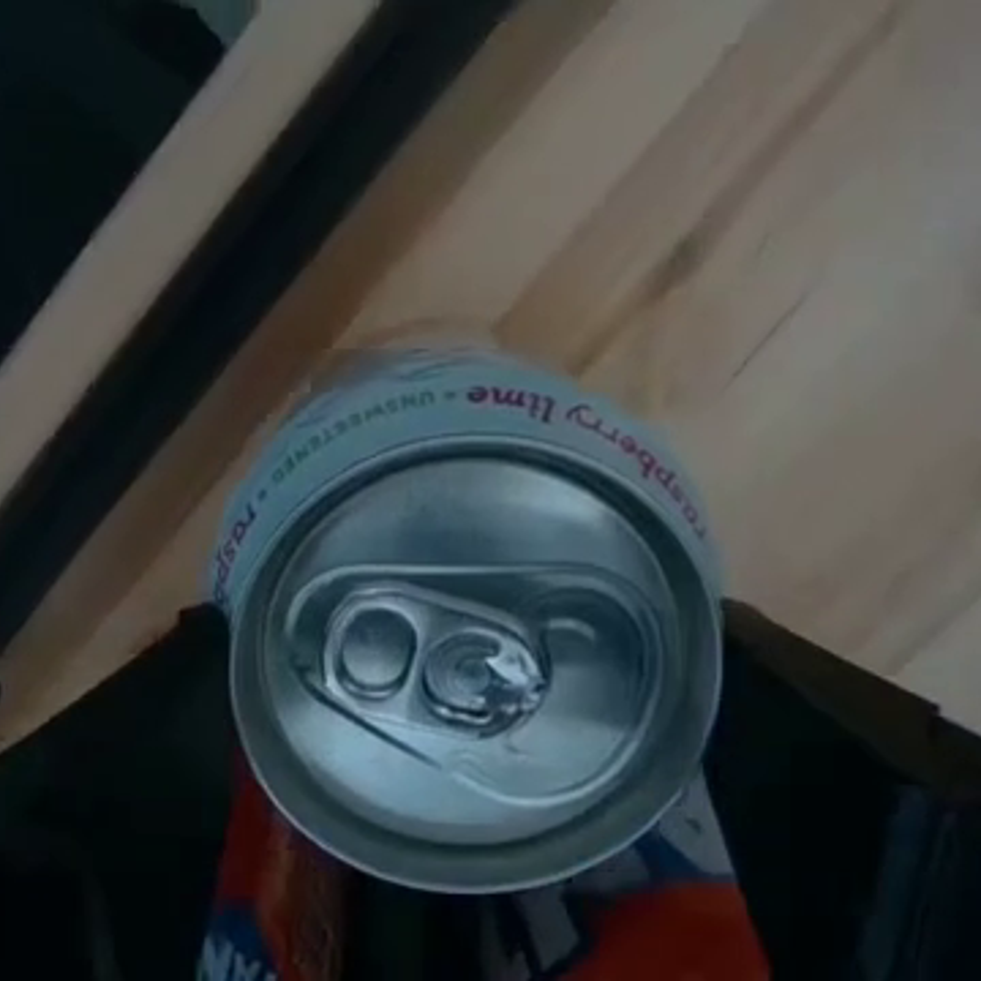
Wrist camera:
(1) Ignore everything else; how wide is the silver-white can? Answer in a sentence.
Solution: For the silver-white can, the width is 2in.
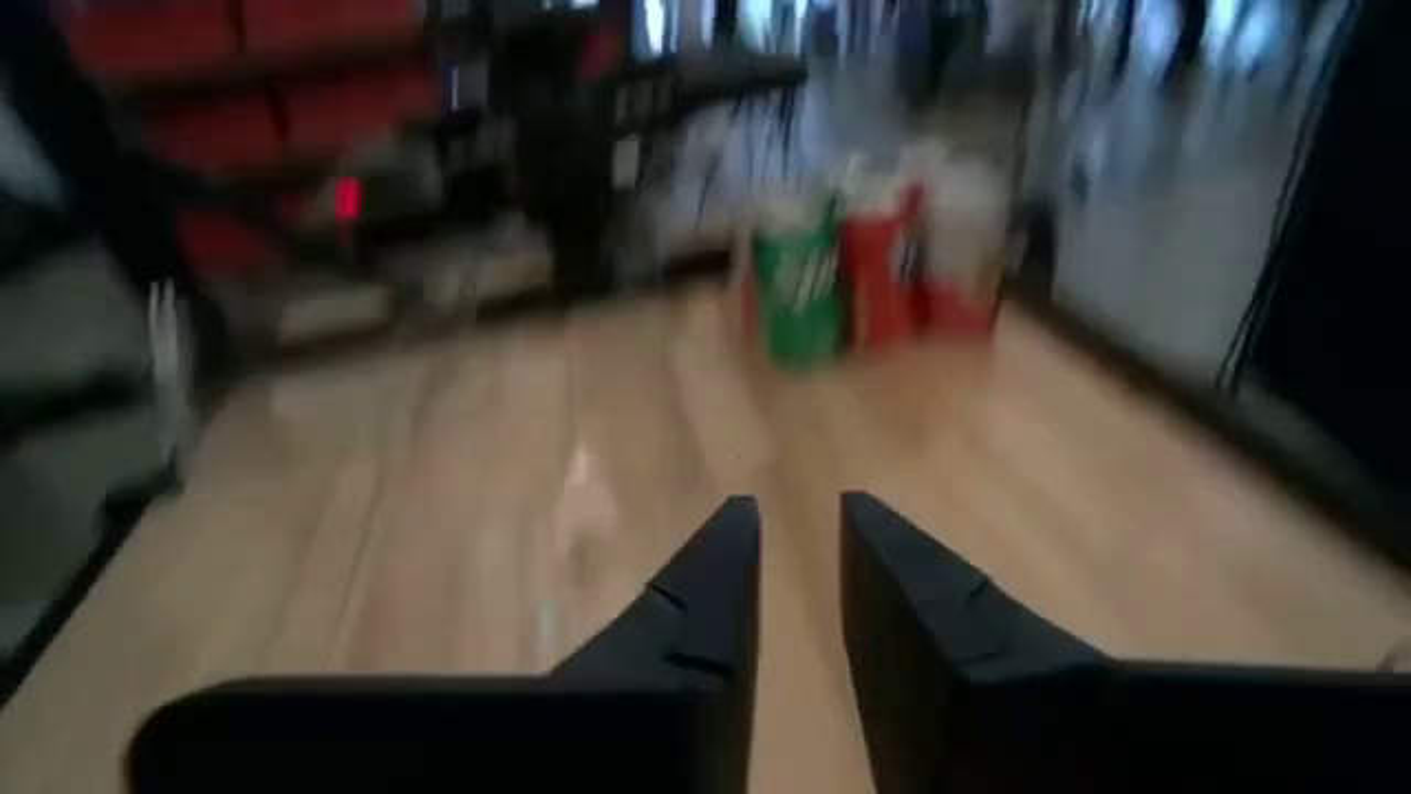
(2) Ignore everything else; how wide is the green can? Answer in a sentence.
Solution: For the green can, the width is 2in.
